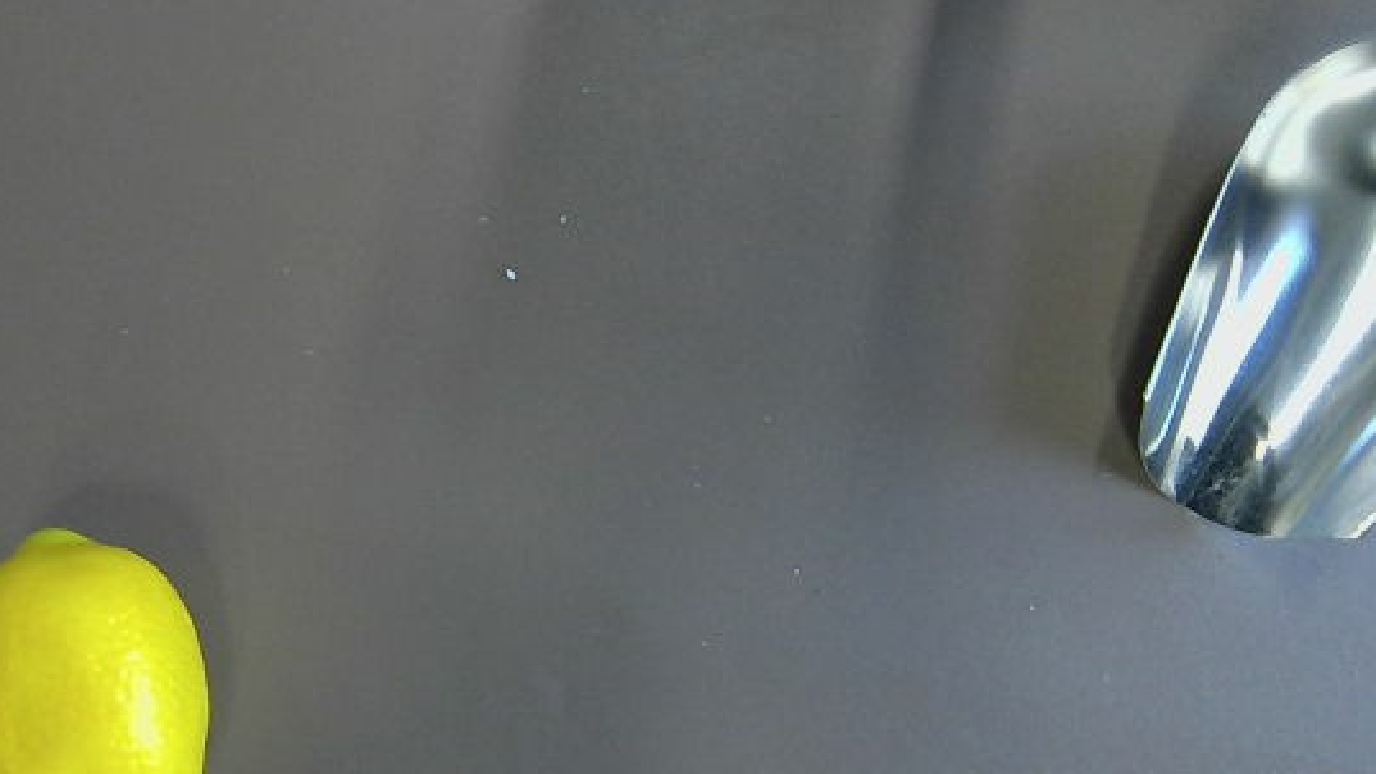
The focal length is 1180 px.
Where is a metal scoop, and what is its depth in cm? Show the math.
Pixel: (1277, 308)
Endpoints: (1258, 119), (1258, 534)
Span in pixels = 534 - 119 = 415 px
Real span ≈ 11.8 cm
Distance = focal length · real span / span in pixels = 1180 · 11.8 / 415 = 33.6 cm
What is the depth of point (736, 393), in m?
0.351
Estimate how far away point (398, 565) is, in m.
0.341
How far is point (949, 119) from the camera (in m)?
0.370
